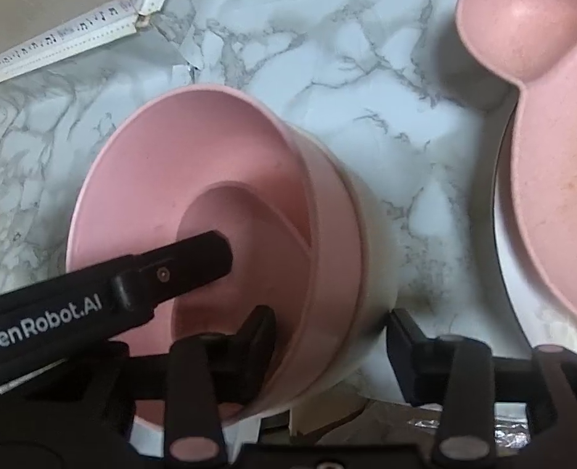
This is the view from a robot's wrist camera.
Q: Check whether the distance from the camera to pixel (230, 59) is below 0.5 meters.
a: No
b: Yes
A: b
Q: What's the depth of pixel (508, 141) in this frame?
a: 0.089 meters
b: 0.158 meters
c: 0.281 meters
A: b
Q: Can you tell how far pixel (505, 156) is from the camera?
a: 0.017 meters
b: 0.161 meters
c: 0.077 meters
d: 0.037 meters
A: b
Q: Say the depth of pixel (208, 208).
a: 0.090 meters
b: 0.167 meters
A: b
Q: How far from the camera would you say pixel (563, 178) is?
a: 0.099 meters
b: 0.063 meters
c: 0.157 meters
A: c
Q: So how far away from us is pixel (470, 213) in this picture?
a: 0.204 meters
b: 0.114 meters
A: a
